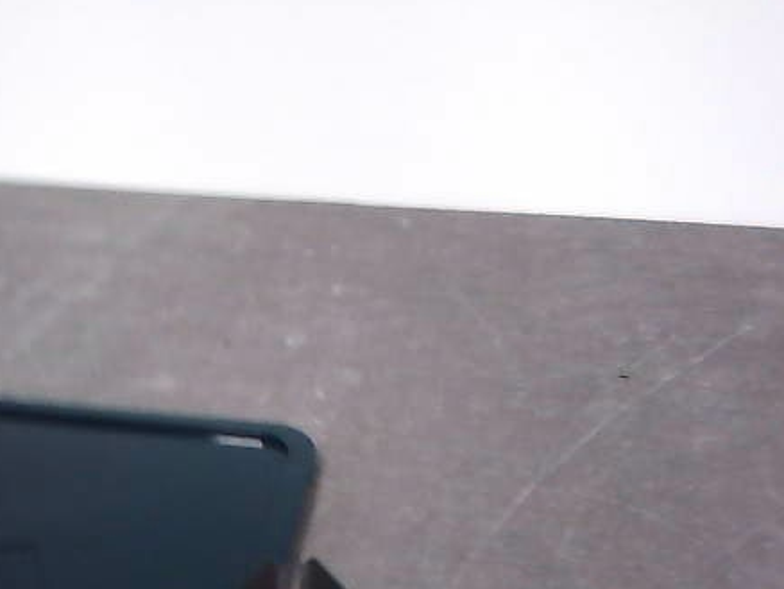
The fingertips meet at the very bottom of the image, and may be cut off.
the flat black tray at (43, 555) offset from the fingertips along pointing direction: 16 centimeters.
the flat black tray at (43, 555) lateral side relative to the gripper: Left.
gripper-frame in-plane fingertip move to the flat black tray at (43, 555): Left by 9 centimeters; down by 10 centimeters.
